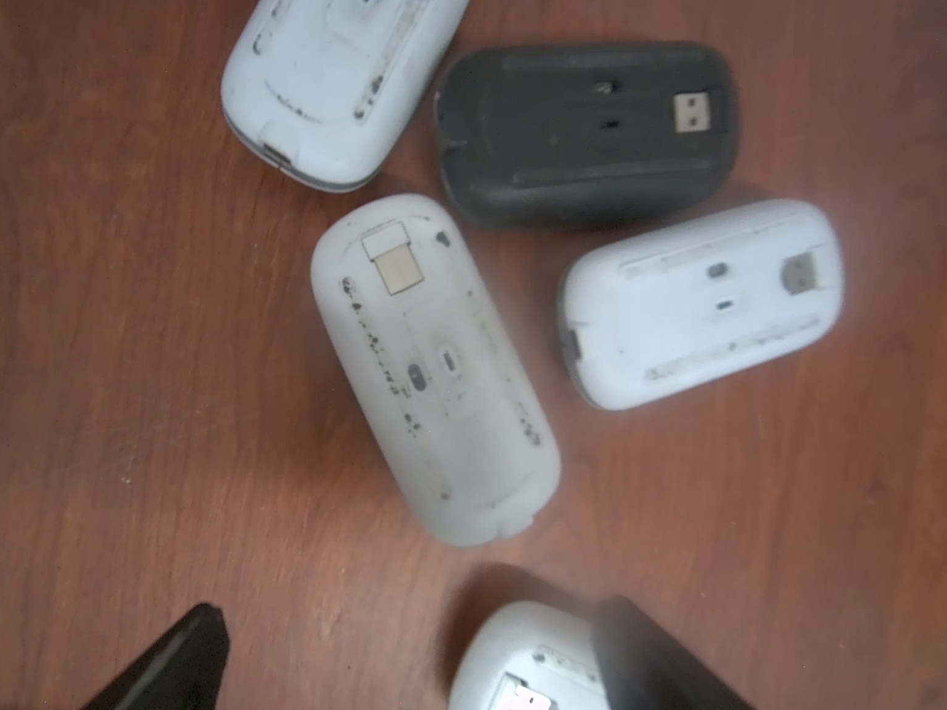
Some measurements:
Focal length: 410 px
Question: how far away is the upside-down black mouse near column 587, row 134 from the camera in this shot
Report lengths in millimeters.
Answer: Roughly 135 millimeters.

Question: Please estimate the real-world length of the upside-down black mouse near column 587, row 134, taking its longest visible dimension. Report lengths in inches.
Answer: around 4.2 inches

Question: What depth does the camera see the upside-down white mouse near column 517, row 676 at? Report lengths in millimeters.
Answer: Maybe 137 millimeters.

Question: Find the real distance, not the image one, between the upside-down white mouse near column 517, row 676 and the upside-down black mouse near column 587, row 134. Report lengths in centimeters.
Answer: Around 16.9 centimeters, point to point.

